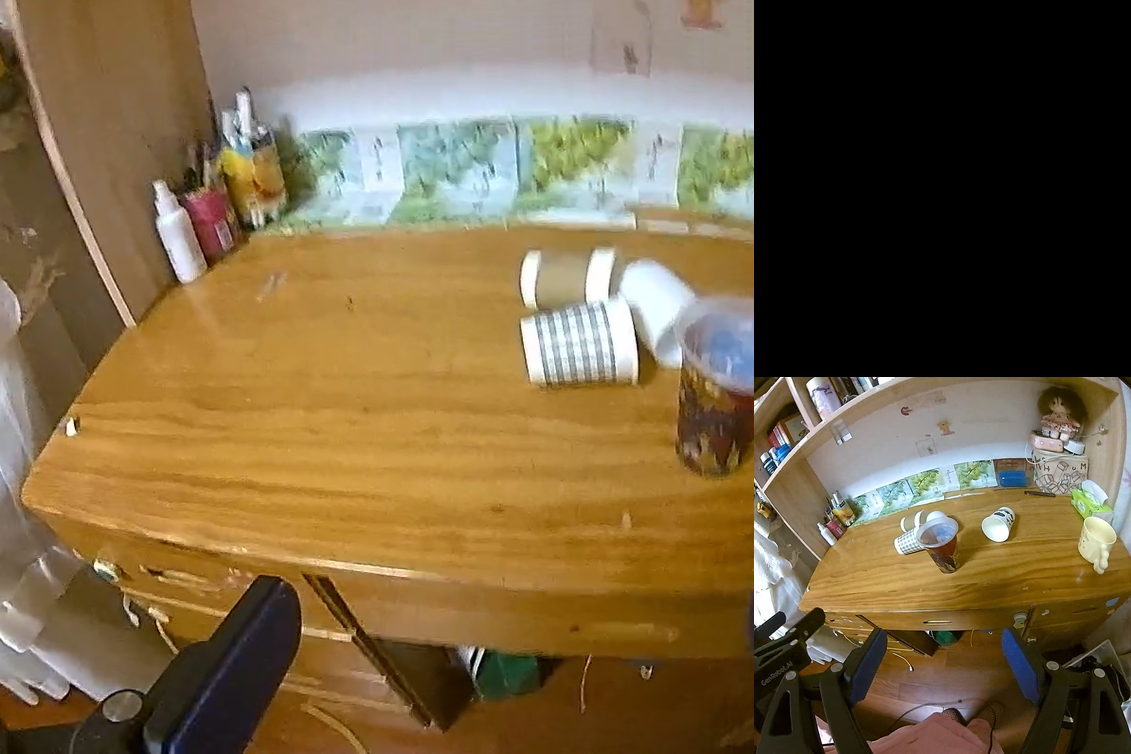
- depth from camera for the wooden desk near (347, 432)
A: 828mm
B: 469mm
C: 265mm
- B: 469mm
- depth from camera for the dark printed sleeve near (727, 394)
A: 591mm
B: 1164mm
C: 300mm
D: 2293mm
- C: 300mm
- depth from camera for the checked paper cup near (579, 346)
A: 802mm
B: 1547mm
C: 215mm
D: 415mm
- D: 415mm
- depth from camera for the white cup near (656, 294)
A: 2595mm
B: 440mm
C: 795mm
D: 1436mm
- B: 440mm
- depth from camera for point (674, 114)
A: 1019mm
B: 585mm
- B: 585mm
- depth from camera for the brown-banded cup near (570, 276)
A: 289mm
B: 483mm
- B: 483mm
- How far into the scene is point (595, 524), counting from the camera?
A: 359mm
B: 163mm
- A: 359mm
